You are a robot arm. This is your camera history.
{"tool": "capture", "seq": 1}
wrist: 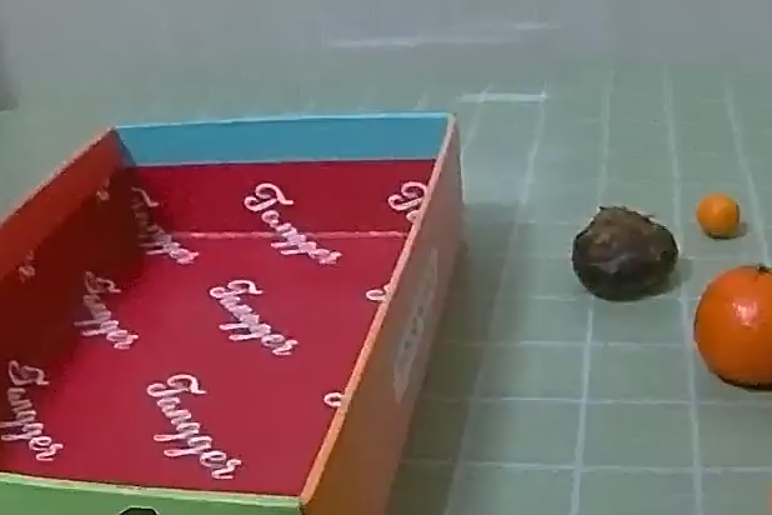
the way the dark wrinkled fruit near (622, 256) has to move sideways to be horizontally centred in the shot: left.
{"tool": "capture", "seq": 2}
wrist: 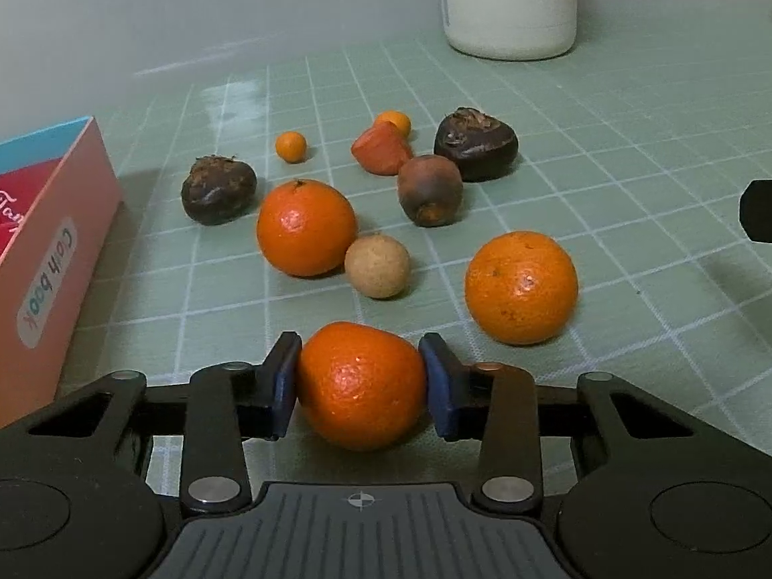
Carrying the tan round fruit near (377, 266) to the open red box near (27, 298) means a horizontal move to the left in the frame.
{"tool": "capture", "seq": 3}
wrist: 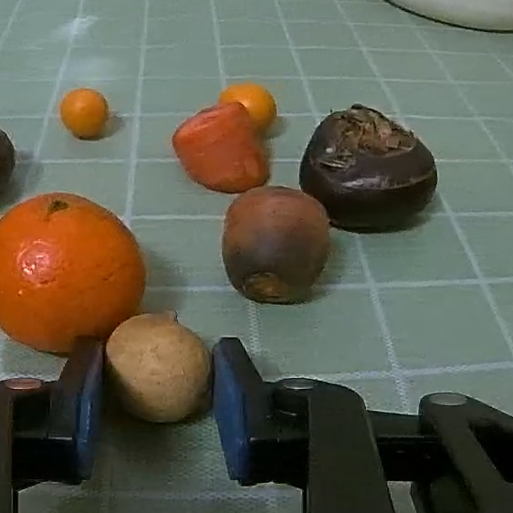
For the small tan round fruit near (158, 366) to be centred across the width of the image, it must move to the right.
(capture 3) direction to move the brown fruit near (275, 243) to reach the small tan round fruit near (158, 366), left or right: left
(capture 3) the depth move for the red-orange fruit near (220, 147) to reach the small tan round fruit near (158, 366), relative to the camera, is closer
